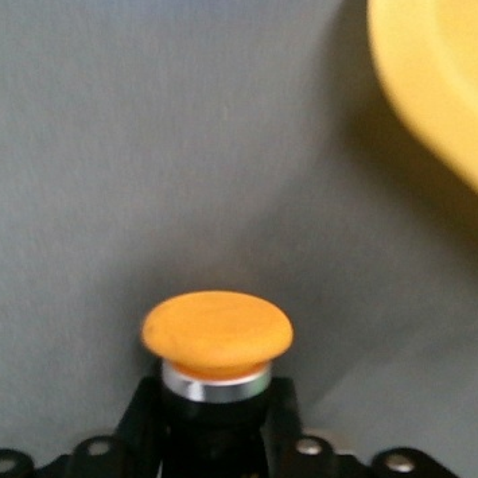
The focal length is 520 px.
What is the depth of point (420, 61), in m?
0.116
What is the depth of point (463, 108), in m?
0.122
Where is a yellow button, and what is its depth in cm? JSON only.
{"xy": [214, 335], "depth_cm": 12.7}
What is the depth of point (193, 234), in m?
0.144
